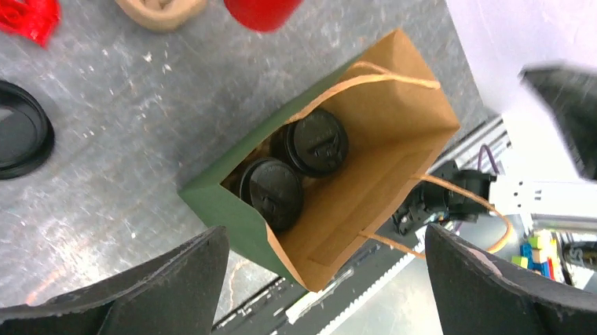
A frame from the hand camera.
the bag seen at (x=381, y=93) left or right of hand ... Right
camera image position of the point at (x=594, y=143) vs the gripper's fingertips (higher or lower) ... Higher
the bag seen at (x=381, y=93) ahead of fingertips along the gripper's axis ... 22.5 cm
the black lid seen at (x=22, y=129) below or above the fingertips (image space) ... Above
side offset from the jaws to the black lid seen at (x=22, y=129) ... 30.7 cm to the left
